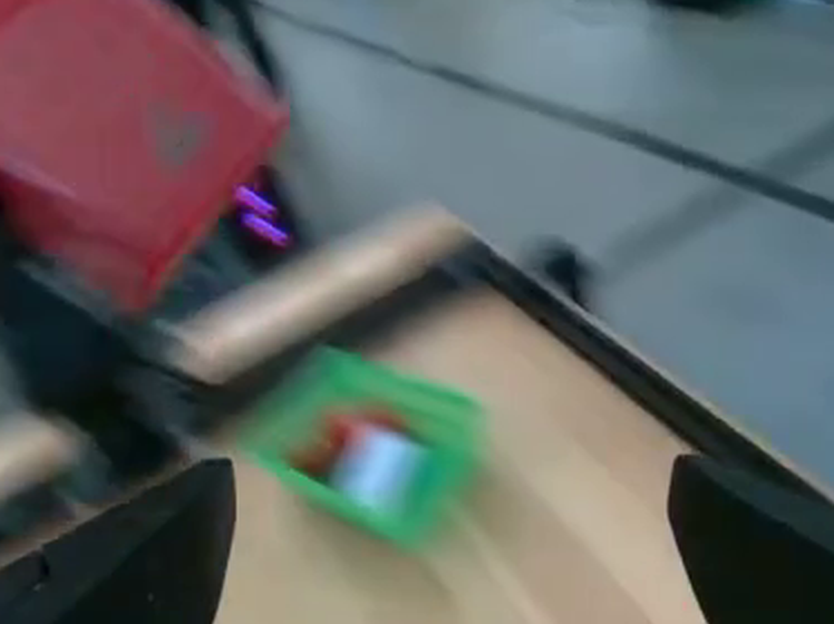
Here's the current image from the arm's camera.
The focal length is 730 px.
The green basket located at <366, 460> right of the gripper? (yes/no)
No
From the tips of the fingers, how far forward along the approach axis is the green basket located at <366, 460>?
Approx. 0.370 metres.
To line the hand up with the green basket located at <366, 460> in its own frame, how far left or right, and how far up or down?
0.032 metres left, then 0.190 metres down.
